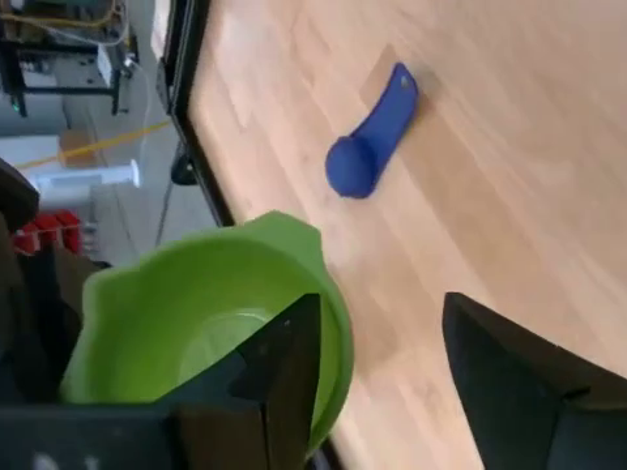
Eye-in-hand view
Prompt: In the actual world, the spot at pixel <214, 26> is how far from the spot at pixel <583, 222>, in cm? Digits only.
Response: 48.6

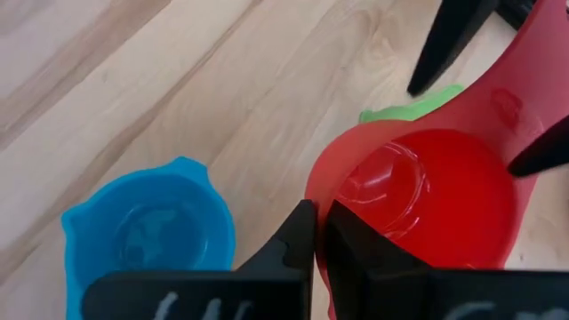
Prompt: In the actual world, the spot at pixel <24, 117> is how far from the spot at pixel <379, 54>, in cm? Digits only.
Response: 26.4

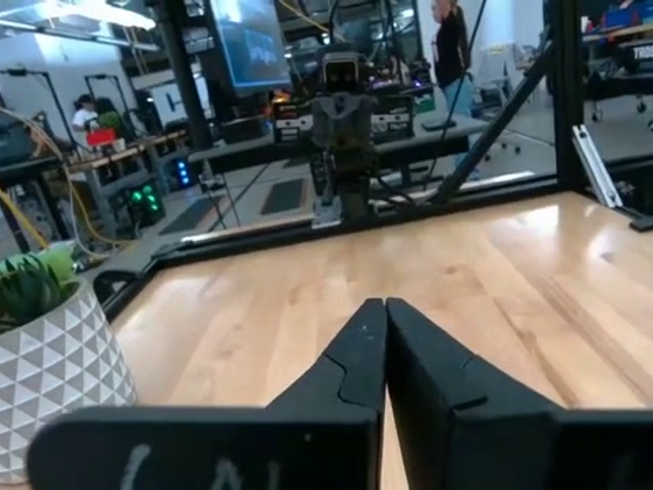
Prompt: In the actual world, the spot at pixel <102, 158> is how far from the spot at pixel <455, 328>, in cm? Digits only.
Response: 504.7

